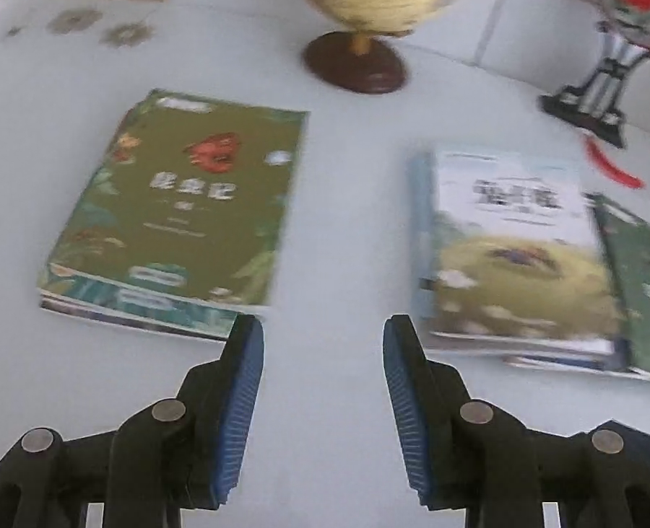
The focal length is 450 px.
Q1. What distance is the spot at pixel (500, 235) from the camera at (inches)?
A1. 14.6 in.

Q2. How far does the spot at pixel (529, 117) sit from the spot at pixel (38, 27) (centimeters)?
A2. 74.0 cm.

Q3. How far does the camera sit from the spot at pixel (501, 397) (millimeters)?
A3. 309 mm.

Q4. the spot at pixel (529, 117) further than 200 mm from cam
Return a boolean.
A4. True

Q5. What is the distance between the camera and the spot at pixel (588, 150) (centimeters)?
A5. 53.7 cm.

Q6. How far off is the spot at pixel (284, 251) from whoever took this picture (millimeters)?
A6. 353 mm.

